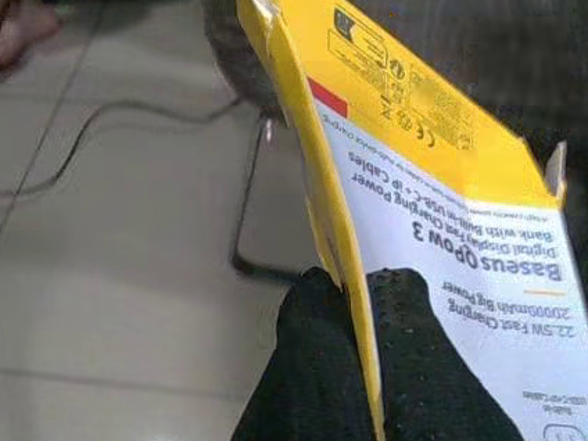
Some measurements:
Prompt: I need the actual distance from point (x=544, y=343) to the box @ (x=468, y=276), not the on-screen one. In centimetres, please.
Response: 2.4 centimeters

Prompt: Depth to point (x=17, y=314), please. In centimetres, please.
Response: 88.7 centimeters

